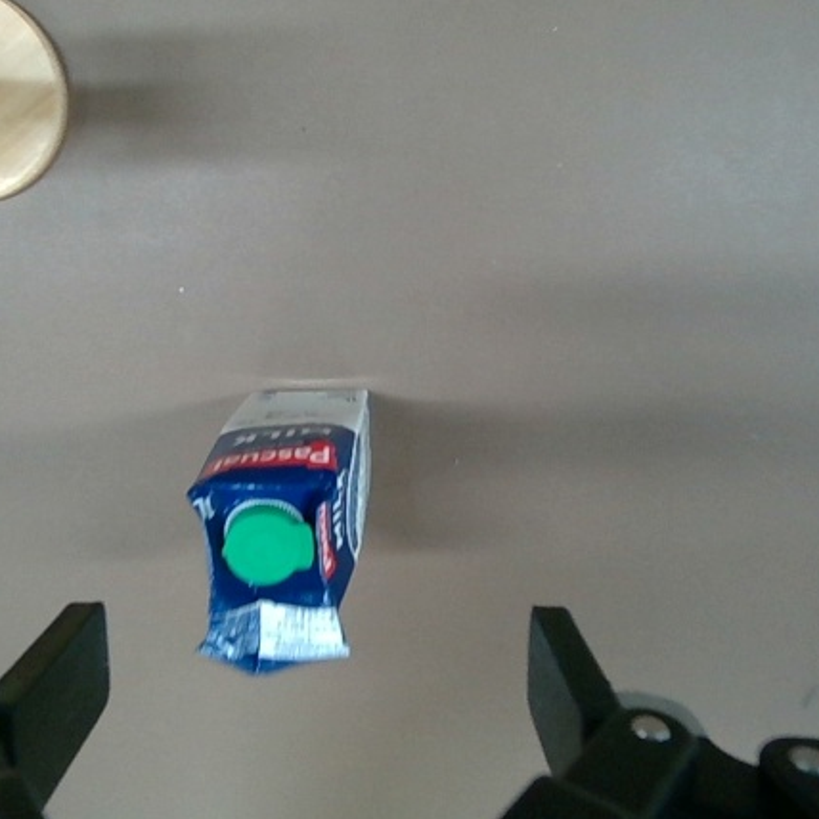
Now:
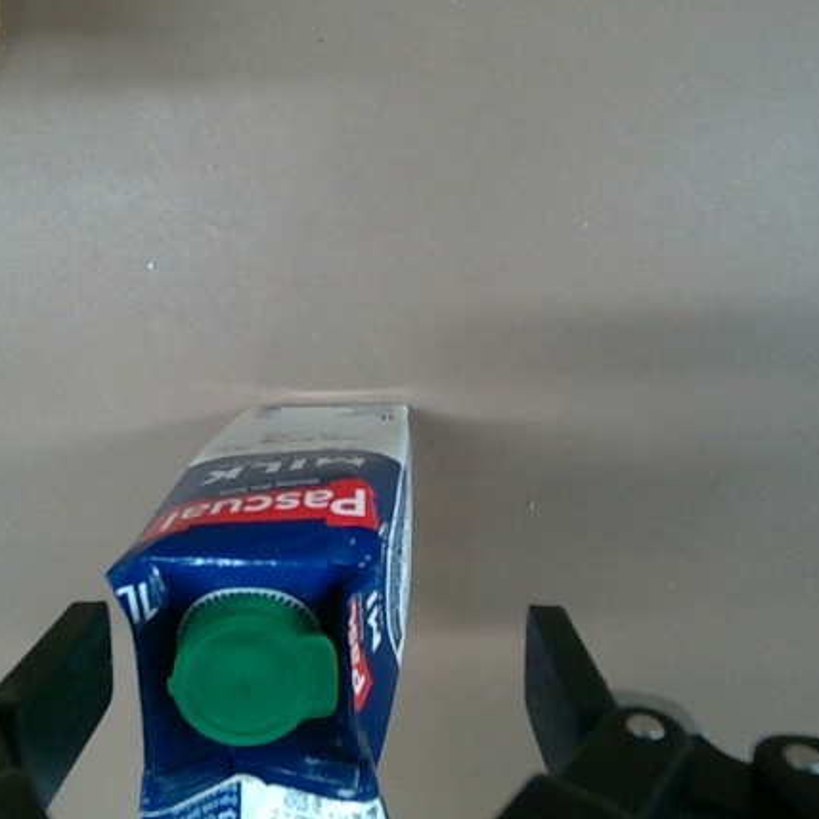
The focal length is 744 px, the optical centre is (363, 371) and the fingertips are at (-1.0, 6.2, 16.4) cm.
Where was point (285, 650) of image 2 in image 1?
[284, 533]
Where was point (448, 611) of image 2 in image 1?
[399, 538]
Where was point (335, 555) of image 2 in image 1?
[311, 484]
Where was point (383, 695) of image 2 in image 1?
[344, 573]
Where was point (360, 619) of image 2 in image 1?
[325, 519]
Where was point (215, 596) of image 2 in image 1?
[246, 505]
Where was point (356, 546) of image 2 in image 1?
[323, 479]
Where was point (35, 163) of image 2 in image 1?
[96, 215]
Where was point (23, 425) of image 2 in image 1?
[88, 405]
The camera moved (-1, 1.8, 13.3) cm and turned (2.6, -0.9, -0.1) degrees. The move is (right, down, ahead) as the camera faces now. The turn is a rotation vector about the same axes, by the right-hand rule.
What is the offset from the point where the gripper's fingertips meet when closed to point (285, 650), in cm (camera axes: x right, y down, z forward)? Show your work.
Same point in image 1: (284, 533)
Lens distortion: small
With the camera's turn undone = (284, 533) rotated by (-2.6, 0.9, 0.1) degrees = (295, 568)
Disparity in y = 568 - 650 = -82 px
Pixels from centre = 568 - 371 = 197 px
Depth = (focal length * move down - pixels from centre * move ahead) / disparity = (744 * 1.8 - 197 * 13.3) / (-82) = (1339.2 - 2620.1) / (-82) = -1280.9 / (-82) = 15.6 cm
Right of the camera = (x - centre x) * depth / focal length = (285 - 363) * 15.6 / 744 = -1.6 cm
Down from the camera = (y - centre y) * depth / focal length = (650 - 371) * 15.6 / 744 = 5.8 cm
Offset = (right, down, depth) - fingertips = (-1.6, 5.8, 15.6) - (-1.0, 6.2, 16.4) = (-0.6, -0.4, -0.8) cm
Is that point where the fingertips would close? yes
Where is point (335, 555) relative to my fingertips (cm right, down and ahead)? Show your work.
Same point in image 1: (311, 484)
Lens distortion: small
With the camera's turn undone = (311, 484) rotated by (-2.6, 0.9, 0.1) degrees = (322, 519)
Disparity in y = 519 - 555 = -36 px
Pixels from centre = 519 - 371 = 148 px
Depth = (focal length * move down - pixels from centre * move ahead) / disparity = (744 * 1.8 - 148 * 13.3) / (-36) = (1339.2 - 1968.4) / (-36) = -629.2 / (-36) = 17.5 cm
Right of the camera = (x - centre x) * depth / focal length = (335 - 363) * 17.5 / 744 = -0.7 cm
Down from the camera = (y - centre y) * depth / focal length = (555 - 371) * 17.5 / 744 = 4.3 cm
Offset = (right, down, depth) - fingertips = (-0.7, 4.3, 17.5) - (-1.0, 6.2, 16.4) = (0.3, -1.9, 1.1) cm
Is that point where the fingertips would close? maybe
